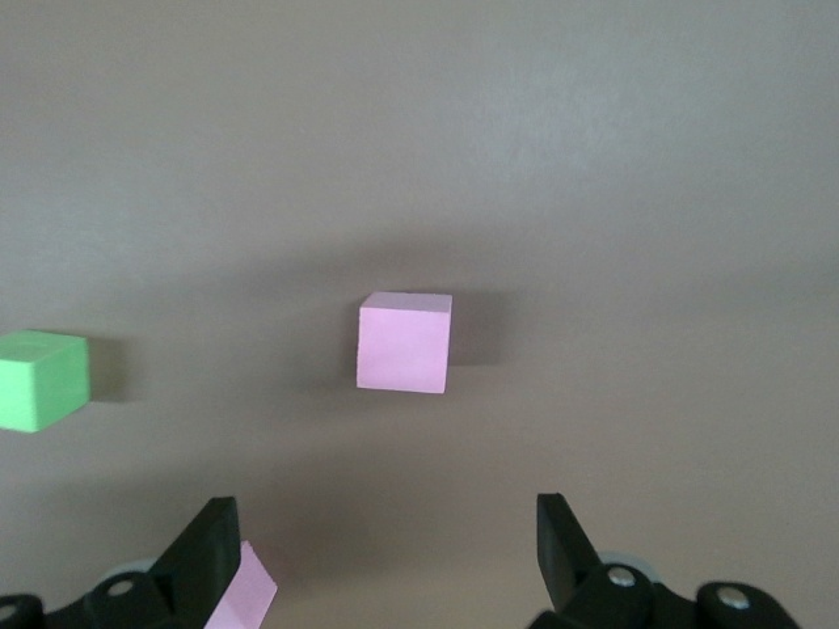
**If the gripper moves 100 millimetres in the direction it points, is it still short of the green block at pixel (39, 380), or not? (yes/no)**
yes

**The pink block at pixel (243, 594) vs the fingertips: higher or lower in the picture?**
lower

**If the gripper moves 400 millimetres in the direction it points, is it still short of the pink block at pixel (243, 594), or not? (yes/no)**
no

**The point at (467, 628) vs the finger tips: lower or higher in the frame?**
lower

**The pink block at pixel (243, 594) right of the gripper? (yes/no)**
no

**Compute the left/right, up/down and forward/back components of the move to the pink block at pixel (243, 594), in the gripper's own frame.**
left: 146 millimetres, down: 218 millimetres and forward: 259 millimetres

